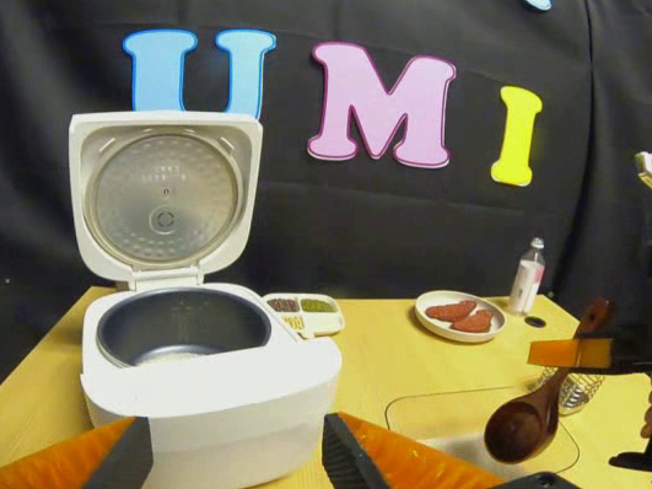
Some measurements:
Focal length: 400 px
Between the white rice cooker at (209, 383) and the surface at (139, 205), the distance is 291 mm.
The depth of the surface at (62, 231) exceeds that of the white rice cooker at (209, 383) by 490 mm.
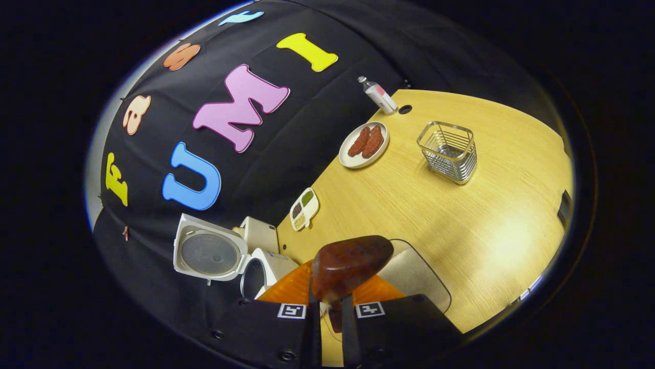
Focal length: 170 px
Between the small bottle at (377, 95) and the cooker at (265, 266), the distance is 672 mm.
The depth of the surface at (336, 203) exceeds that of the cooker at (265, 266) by 147 mm.
